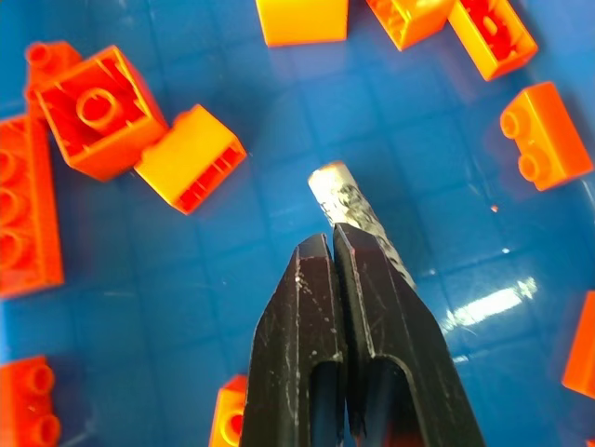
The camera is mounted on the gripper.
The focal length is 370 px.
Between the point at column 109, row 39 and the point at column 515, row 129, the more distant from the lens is the point at column 109, row 39.
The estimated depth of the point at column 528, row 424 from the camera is 111 mm.
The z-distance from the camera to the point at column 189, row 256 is 126 mm.
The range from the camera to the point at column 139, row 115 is 123 mm.
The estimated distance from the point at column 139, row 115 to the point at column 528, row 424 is 158 mm.
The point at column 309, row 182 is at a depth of 128 mm.
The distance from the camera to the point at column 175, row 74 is 141 mm.
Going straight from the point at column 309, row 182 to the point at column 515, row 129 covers 73 mm.
